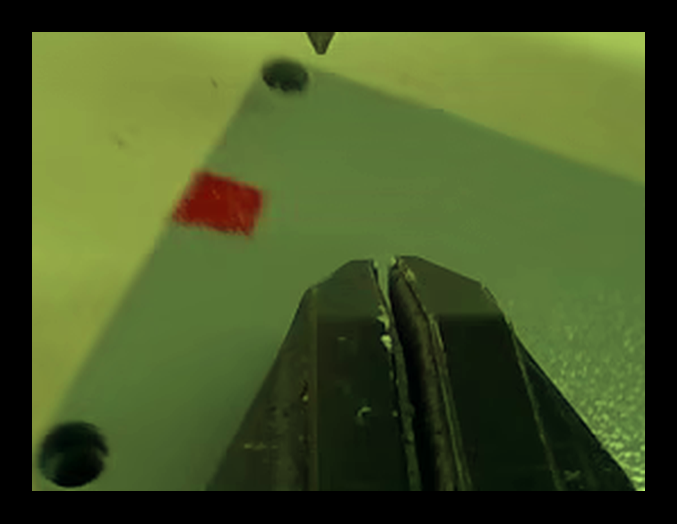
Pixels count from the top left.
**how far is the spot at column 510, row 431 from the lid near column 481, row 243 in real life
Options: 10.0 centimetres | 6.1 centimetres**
6.1 centimetres

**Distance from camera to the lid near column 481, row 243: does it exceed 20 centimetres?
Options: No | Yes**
No

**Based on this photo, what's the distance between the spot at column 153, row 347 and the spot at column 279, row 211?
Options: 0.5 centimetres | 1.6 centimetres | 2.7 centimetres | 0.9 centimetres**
2.7 centimetres

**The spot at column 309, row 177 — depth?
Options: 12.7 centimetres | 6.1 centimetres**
12.7 centimetres

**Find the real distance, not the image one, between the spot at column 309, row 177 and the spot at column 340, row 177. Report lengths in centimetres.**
0.5 centimetres.

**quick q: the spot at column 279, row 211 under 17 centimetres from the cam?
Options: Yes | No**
Yes

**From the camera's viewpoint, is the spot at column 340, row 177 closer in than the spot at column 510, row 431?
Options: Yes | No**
No

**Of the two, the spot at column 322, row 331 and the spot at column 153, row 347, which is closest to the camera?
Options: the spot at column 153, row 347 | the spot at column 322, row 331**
the spot at column 322, row 331

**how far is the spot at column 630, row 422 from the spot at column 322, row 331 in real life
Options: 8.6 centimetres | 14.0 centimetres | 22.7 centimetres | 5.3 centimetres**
5.3 centimetres

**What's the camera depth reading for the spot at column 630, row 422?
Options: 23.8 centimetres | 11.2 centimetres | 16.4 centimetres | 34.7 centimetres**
11.2 centimetres

